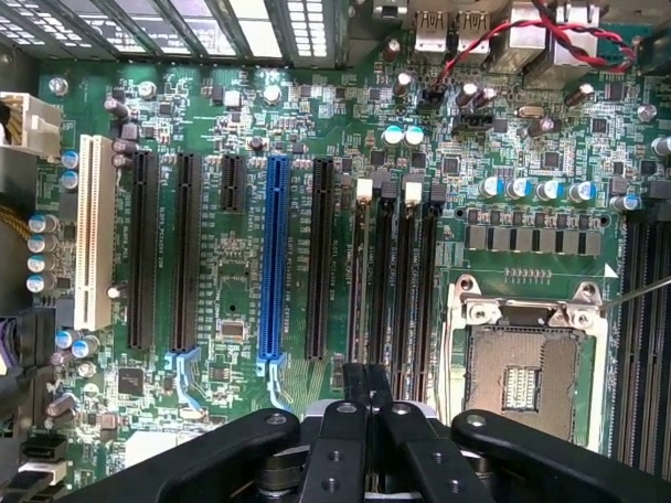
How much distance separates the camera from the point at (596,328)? about 200 millimetres
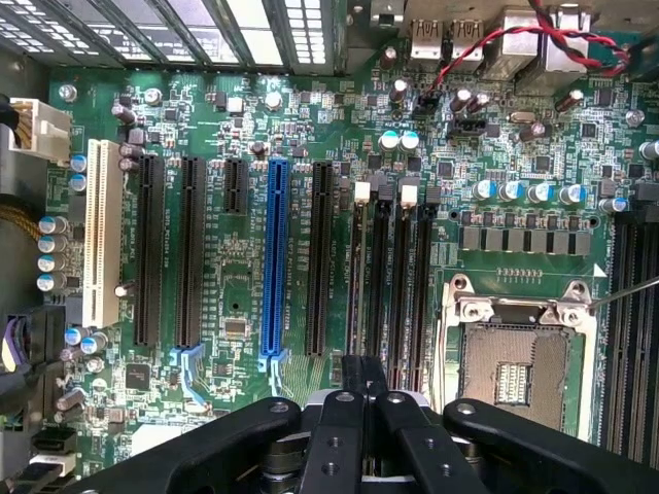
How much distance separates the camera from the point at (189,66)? about 191 millimetres
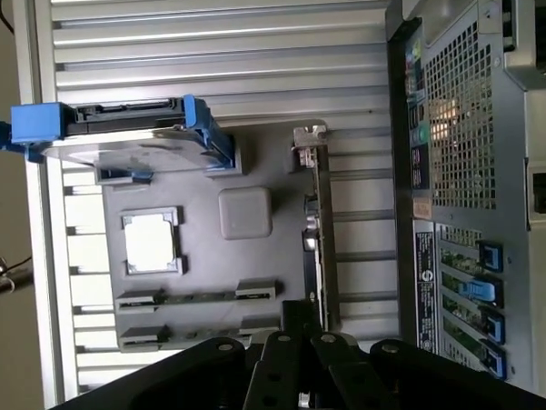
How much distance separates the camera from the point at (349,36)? about 341 millimetres
